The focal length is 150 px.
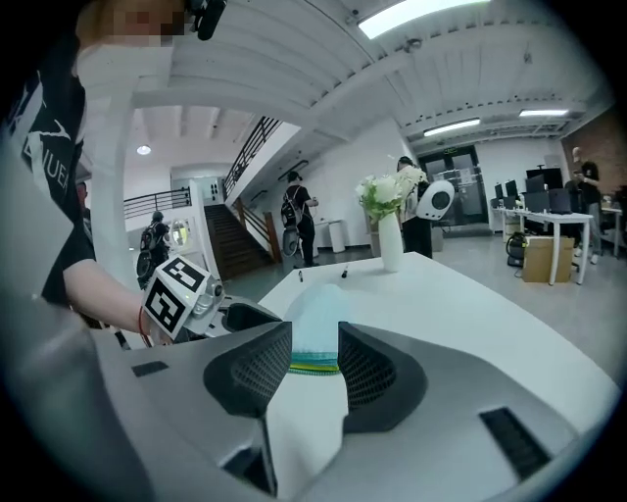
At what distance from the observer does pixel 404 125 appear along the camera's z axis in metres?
2.421

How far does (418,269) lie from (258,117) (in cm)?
461.5

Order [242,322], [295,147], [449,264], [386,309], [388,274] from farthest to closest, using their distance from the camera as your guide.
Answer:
1. [295,147]
2. [449,264]
3. [388,274]
4. [386,309]
5. [242,322]

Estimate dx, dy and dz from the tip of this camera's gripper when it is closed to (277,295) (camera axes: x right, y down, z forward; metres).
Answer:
(-0.118, 0.096, 0.369)

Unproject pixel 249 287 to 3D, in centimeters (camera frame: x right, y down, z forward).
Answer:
(-100.8, 56.4, 212.6)

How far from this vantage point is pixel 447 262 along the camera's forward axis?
196.5cm

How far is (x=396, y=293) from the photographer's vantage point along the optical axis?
0.328 m

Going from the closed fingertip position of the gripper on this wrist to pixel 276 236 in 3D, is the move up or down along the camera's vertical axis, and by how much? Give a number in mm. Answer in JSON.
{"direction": "up", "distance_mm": 401}

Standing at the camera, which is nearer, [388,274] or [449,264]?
[388,274]

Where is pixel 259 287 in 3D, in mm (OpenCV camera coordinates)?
(-823, 541, 2066)

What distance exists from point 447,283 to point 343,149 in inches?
142.44

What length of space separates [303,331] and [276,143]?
3331 mm

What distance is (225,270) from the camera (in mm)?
2850

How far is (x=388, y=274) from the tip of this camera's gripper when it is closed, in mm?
424

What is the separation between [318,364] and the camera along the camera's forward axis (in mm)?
170

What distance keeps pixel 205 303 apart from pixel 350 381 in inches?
7.61

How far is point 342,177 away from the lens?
125.56 inches

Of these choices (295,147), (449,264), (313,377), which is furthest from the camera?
(295,147)

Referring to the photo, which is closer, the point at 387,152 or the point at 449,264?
the point at 449,264

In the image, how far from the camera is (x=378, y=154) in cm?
255.5

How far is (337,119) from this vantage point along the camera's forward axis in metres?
2.150

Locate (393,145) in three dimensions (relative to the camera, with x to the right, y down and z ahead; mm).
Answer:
(1526, -2059, 2335)

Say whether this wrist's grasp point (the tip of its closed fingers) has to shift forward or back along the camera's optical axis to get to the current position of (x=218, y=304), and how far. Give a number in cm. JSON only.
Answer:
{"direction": "forward", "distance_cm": 8.9}

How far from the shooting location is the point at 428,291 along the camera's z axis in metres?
0.293

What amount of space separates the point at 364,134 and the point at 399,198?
3.274 meters

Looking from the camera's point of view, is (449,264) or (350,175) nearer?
(449,264)

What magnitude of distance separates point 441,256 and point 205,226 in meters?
4.607
